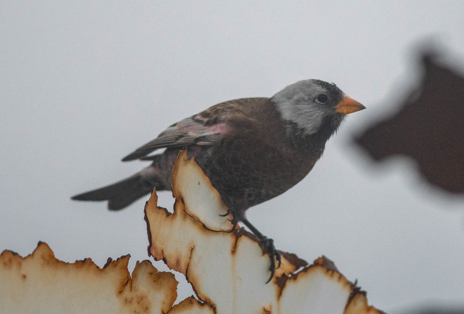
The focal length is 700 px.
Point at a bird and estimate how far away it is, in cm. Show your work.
Pixel: (243, 149)
Edge pixels: (71, 198), (364, 107)
Apparent size = √((364 − 71)² + (198 − 107)²) = 307 px
Physical size ≈ 16.8 cm
Depth = focal length × physical size ÷ apparent size = 700 × 16.8 ÷ 307 = 38.3 cm
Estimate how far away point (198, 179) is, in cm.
26.1
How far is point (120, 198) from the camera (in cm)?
45.4
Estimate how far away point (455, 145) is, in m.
0.32
